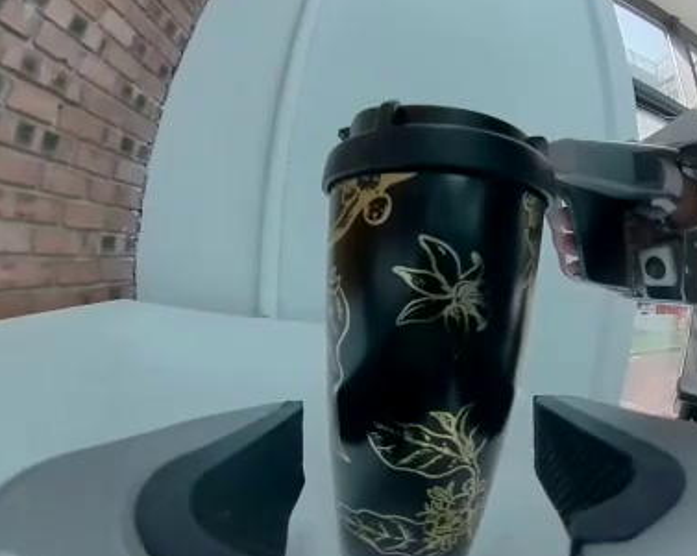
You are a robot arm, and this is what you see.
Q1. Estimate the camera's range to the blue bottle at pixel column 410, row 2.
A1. not in the image

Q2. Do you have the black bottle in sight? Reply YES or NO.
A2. YES

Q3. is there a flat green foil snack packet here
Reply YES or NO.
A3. NO

